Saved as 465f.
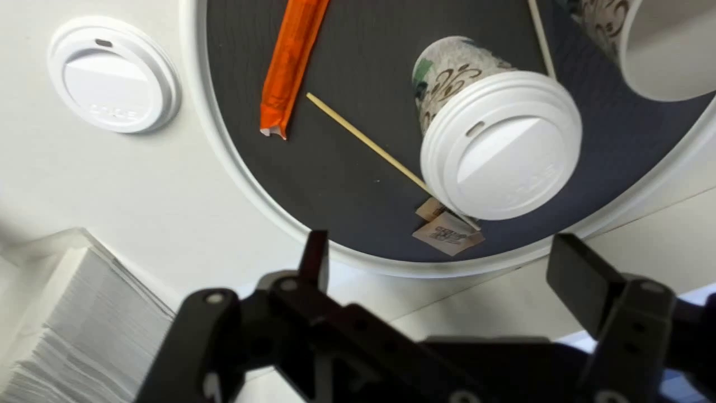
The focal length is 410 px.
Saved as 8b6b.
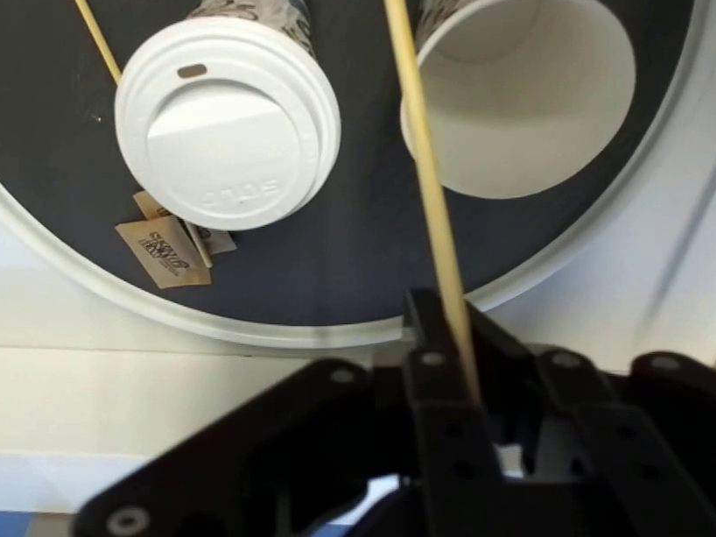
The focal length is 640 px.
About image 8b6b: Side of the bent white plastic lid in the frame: left.
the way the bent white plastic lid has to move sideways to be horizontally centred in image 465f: left.
